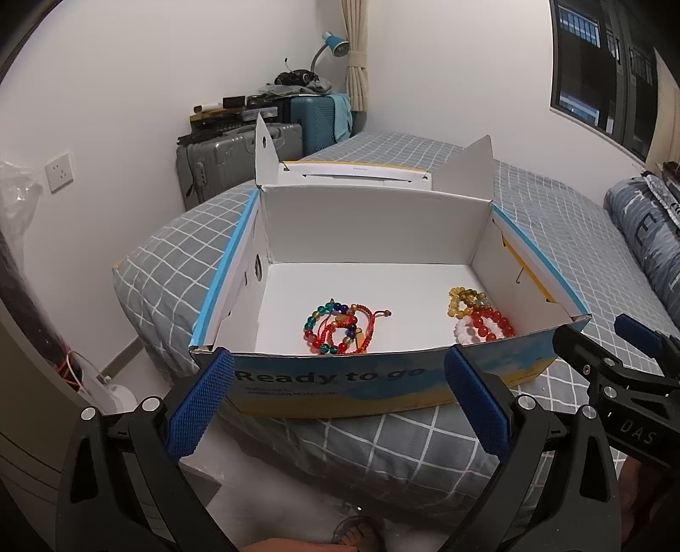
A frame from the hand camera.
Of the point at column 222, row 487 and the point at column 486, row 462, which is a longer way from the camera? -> point at column 222, row 487
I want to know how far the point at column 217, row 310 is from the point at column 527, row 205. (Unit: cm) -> 102.1
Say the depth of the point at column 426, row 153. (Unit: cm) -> 101.1
